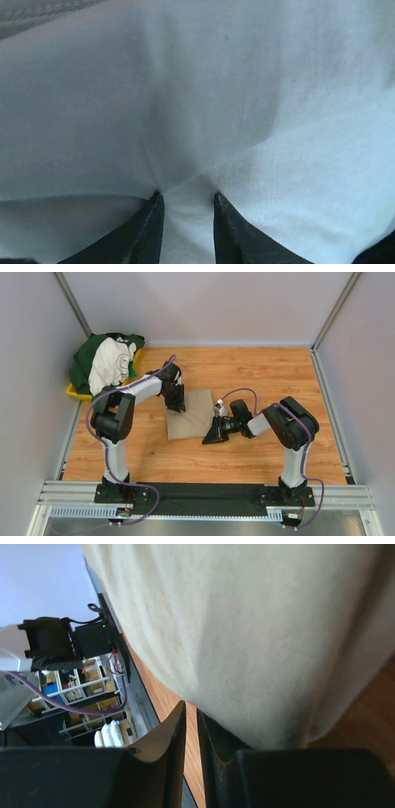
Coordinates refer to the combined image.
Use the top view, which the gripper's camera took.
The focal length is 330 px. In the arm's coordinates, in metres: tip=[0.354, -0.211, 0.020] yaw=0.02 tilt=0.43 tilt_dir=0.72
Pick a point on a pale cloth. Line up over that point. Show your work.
Pale cloth: at (193, 79)
Going straight down, the gripper lands at: (186, 203)
Gap right in the picture: about 0.003 m
Gap up in the picture: about 0.058 m
Picture right, in the arm's axes = (cos(yaw), sin(yaw)) = (cos(0.02), sin(0.02)) = (1.000, 0.020)
Picture up, in the arm's axes = (-sin(yaw), cos(yaw)) = (-0.020, 1.000)
Move = gap right * picture right + gap up * picture up = 0.003 * (1.000, 0.020) + 0.058 * (-0.020, 1.000) = (0.002, 0.058) m
Target = tip + move = (0.354, -0.211) + (0.002, 0.058) = (0.356, -0.153) m
Length of the move = sqrt(0.002^2 + 0.058^2) = 0.058 m
Lined up already (within 0.02 m)? 0.058 >= 0.02, so no
